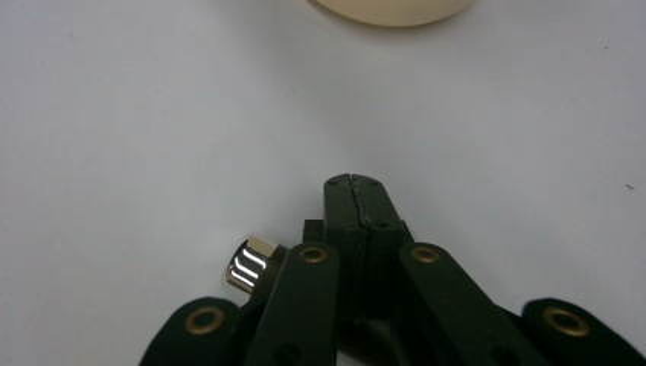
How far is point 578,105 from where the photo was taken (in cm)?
14.2

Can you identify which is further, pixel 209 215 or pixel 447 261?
pixel 209 215

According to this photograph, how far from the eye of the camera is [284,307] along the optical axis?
0.182 ft

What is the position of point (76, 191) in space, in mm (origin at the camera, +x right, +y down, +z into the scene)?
(-83, 3, 111)

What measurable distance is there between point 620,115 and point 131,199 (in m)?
0.199

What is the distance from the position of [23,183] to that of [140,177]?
0.038m

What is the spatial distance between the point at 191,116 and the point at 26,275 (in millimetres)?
71

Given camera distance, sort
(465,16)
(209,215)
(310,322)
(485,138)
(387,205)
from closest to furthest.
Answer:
(310,322), (387,205), (209,215), (485,138), (465,16)

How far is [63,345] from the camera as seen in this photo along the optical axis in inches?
3.76

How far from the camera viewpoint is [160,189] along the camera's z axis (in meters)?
0.114

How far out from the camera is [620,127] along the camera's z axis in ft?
0.458

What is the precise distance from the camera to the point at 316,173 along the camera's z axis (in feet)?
0.397

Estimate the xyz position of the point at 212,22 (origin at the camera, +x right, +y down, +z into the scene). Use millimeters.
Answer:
(-47, -69, 141)

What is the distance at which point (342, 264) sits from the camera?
7.5 cm

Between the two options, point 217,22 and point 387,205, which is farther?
point 217,22

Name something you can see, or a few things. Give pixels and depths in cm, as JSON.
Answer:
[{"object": "shiny silver metal stud", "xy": [249, 266], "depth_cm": 8.6}]

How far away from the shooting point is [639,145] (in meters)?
0.137

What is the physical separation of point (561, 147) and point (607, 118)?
0.029m
